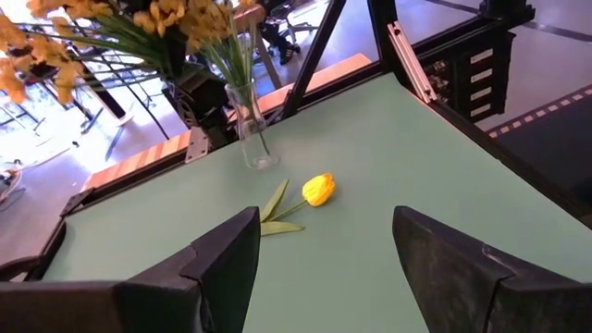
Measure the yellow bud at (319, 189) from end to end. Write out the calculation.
Real size ≈ 4.8 cm
Opposite edges: (303, 198), (335, 182)
Size in the image = sqrt((335 - 303)^2 + (198 - 182)^2) = 36 px
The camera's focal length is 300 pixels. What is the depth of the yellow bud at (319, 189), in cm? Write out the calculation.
Depth = focal length * real size / size in the image = 300 * 4.8 / 36 = 40.0 cm
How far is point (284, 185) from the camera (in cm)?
44.0
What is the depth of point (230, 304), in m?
0.076
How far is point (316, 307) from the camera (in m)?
0.311
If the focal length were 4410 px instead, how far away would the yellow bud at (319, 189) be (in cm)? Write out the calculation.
Depth = focal length * real size / size in the image = 4410 * 4.8 / 36 = 588.0 cm
